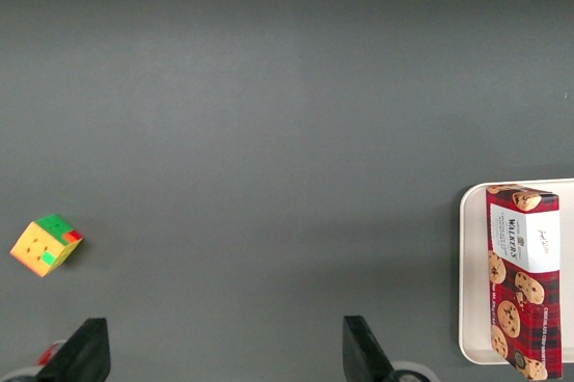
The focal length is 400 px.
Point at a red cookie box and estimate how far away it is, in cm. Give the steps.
Location: (522, 214)
Endpoints: (522, 187), (528, 377)
Size in the image = √((528 − 522)² + (377 − 187)²) = 190 px
True size ≈ 23.6 cm
Depth = focal length × true size ÷ size in the image = 400 × 23.6 ÷ 190 = 49.7 cm
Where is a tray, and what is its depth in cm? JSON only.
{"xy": [473, 274], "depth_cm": 56.8}
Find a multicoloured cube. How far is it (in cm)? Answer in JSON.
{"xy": [49, 240], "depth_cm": 54.5}
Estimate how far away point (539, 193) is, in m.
0.479
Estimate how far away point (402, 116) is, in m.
0.547
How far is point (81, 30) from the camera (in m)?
0.556
